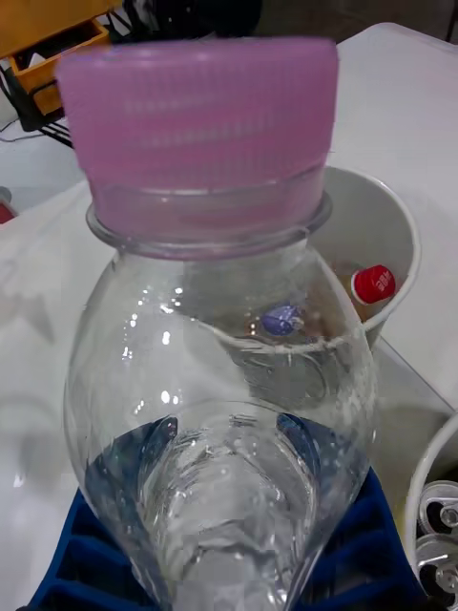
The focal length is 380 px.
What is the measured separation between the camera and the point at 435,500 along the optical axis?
303 millimetres

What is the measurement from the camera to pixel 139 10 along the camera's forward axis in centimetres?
116.0

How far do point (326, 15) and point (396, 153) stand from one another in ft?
9.51

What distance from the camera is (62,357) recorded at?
58.7 cm

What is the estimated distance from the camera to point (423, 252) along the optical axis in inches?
21.92

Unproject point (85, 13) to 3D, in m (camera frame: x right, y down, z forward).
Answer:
(-0.391, -0.826, 1.038)

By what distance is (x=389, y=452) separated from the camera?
1.388ft

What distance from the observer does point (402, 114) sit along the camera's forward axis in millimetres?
726

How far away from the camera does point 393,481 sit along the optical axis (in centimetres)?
40.8

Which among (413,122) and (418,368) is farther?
(413,122)

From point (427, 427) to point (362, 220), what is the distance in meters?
0.25

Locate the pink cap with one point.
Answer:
[200, 105]

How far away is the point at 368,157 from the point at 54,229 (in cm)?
62.5

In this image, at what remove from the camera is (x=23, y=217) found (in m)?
0.80

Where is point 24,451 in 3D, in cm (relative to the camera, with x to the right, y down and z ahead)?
(-27.7, 19.7, 51.3)

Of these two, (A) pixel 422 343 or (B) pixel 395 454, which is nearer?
(B) pixel 395 454

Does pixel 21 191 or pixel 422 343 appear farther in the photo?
pixel 21 191

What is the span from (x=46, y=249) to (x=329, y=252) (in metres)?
0.57
